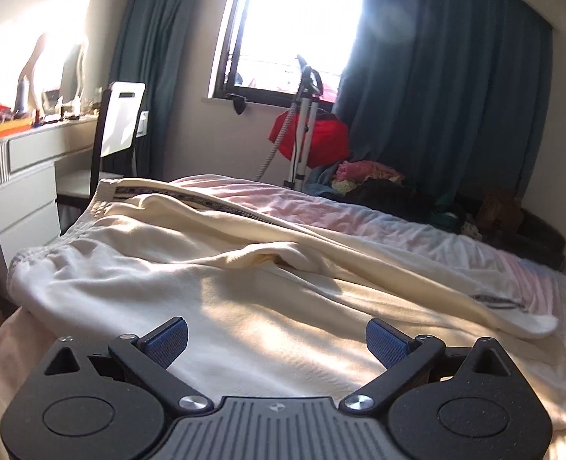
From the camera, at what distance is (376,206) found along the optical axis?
3.973 feet

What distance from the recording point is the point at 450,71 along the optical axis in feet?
4.445

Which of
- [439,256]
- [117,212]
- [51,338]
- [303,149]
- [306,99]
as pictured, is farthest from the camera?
[303,149]

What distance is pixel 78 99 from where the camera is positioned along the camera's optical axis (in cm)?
117.8

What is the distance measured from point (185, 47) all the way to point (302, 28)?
2.594 feet

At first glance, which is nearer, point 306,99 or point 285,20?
point 306,99

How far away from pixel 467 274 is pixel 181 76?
6.309ft

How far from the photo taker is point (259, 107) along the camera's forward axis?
5.469 ft

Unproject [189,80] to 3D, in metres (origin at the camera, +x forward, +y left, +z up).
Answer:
(1.631, 0.618, 1.015)

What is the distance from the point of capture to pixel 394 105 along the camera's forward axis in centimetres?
148.2

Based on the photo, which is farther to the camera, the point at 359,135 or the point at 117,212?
the point at 359,135

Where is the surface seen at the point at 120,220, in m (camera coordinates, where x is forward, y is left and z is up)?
(0.404, 0.263, 0.020)

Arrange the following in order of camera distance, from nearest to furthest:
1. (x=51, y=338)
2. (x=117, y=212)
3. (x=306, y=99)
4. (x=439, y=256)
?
(x=51, y=338) < (x=117, y=212) < (x=439, y=256) < (x=306, y=99)

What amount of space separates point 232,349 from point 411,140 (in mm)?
1714

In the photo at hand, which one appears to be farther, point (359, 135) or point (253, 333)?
point (359, 135)

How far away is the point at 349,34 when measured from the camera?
1.504m

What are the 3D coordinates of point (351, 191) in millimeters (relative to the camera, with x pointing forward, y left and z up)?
(1326, -332, 187)

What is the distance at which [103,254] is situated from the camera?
1.068ft

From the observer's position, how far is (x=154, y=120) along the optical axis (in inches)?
65.27

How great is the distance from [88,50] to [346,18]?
167.4cm

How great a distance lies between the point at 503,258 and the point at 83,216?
1101mm

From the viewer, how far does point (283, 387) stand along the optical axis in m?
0.239

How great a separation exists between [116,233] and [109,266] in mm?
83
